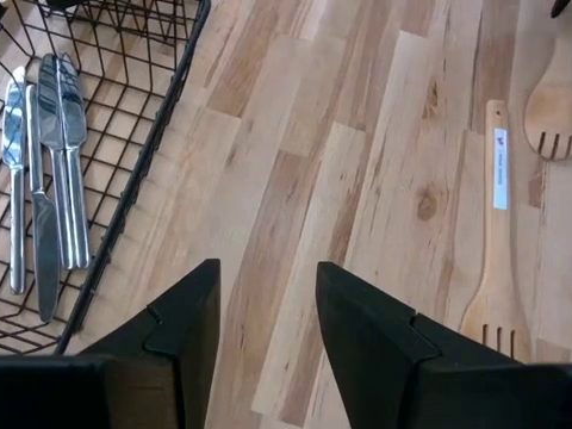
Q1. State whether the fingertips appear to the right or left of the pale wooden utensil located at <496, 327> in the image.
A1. left

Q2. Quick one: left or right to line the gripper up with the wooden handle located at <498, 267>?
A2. right

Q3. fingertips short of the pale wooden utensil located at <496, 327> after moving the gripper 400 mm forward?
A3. no

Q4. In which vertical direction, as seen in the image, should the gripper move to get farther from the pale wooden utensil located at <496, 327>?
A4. up

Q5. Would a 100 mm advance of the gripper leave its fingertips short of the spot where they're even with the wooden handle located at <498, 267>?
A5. yes

